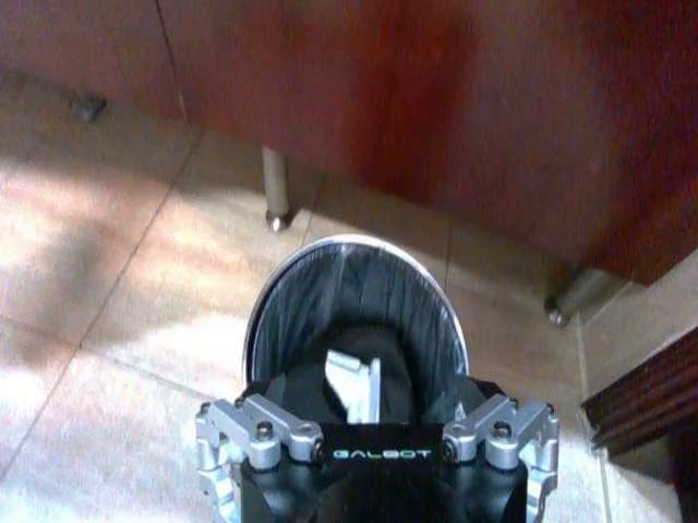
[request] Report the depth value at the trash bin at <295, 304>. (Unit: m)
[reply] 0.443 m
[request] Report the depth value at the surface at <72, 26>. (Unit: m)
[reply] 0.523 m
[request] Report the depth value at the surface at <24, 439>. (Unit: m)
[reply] 0.540 m
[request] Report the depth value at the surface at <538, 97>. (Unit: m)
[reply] 0.432 m
